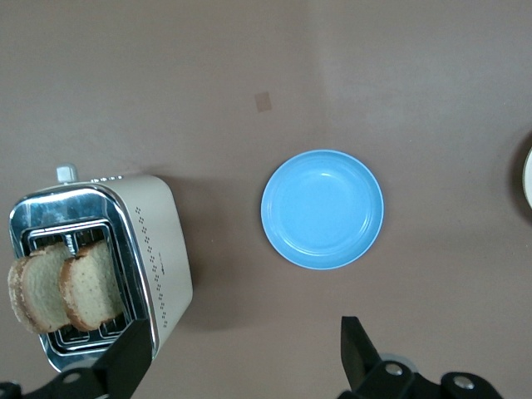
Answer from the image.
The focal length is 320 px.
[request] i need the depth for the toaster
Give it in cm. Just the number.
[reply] 38.5
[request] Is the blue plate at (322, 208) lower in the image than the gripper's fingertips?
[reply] no
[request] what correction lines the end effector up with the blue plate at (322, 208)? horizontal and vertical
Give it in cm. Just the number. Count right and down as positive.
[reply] 9.9, -2.0
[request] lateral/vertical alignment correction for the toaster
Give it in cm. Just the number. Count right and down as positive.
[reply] -16.0, -3.2
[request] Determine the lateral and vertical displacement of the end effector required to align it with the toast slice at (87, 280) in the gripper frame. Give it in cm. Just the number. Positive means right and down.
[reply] -20.0, 4.6
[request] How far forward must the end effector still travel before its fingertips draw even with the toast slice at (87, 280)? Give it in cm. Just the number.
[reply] 20.4
